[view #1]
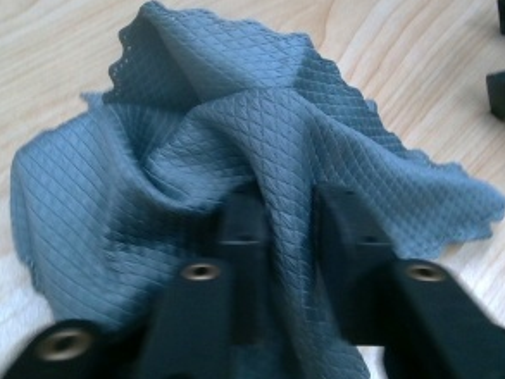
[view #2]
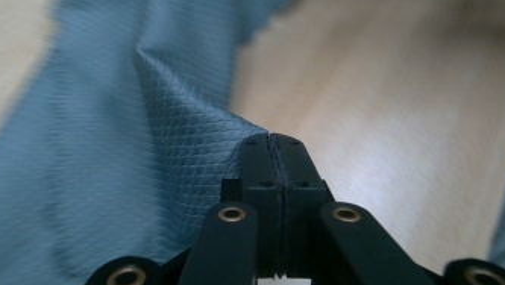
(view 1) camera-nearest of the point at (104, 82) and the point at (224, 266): the point at (224, 266)
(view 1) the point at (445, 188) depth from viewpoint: 0.123 meters
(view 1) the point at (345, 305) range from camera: 0.075 meters
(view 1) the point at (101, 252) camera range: 0.094 meters
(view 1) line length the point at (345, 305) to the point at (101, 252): 0.061 meters
